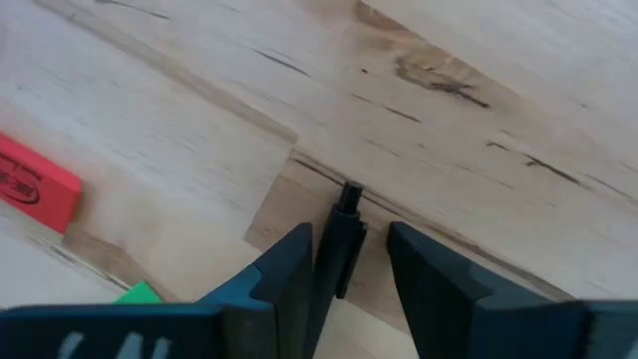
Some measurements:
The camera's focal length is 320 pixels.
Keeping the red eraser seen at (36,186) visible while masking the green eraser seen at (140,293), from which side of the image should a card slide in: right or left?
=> right
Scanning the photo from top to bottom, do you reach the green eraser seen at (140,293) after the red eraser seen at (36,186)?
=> yes
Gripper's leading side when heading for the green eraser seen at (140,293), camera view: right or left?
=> left
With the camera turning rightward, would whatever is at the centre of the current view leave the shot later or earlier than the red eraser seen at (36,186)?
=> later
